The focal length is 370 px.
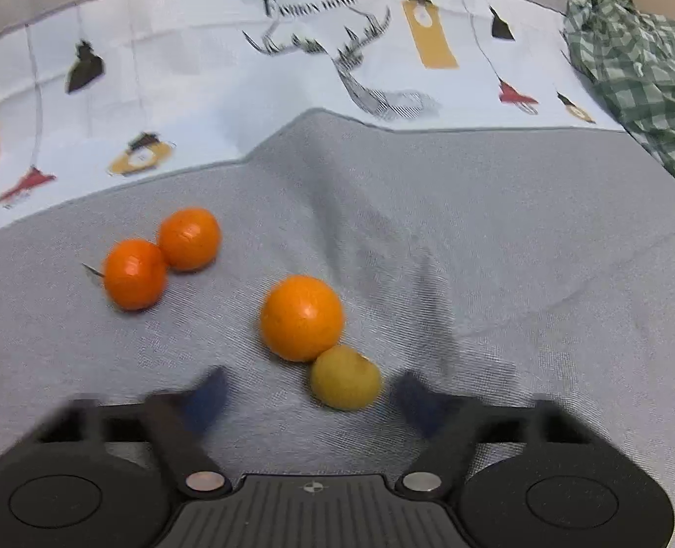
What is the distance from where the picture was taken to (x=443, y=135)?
0.33 m

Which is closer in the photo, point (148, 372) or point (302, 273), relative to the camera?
point (148, 372)

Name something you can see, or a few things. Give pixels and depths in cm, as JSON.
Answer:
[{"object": "glossy orange citrus", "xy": [300, 316], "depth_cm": 15.2}, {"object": "dull yellow round fruit", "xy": [345, 377], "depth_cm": 14.2}]

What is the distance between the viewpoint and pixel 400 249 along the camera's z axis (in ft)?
0.66

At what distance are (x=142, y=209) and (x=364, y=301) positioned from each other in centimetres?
17.1

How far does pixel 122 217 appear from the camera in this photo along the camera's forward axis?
229 millimetres

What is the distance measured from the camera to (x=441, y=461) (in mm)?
63

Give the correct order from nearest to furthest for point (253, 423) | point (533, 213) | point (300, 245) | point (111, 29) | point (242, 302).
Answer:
1. point (253, 423)
2. point (242, 302)
3. point (300, 245)
4. point (533, 213)
5. point (111, 29)

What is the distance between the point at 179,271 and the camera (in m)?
0.20

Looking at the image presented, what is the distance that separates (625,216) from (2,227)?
1.907 feet

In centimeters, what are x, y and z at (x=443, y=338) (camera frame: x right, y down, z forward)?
(5.0, 3.0, 16.7)

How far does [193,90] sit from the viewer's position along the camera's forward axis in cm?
34.4

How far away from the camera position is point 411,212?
0.22 metres

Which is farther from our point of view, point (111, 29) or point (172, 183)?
point (111, 29)

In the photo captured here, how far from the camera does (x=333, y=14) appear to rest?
0.39 metres

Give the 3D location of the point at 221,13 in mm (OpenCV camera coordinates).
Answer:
(-133, -317, 346)

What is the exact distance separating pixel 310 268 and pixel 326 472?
10.7 cm

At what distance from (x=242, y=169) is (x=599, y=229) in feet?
0.99
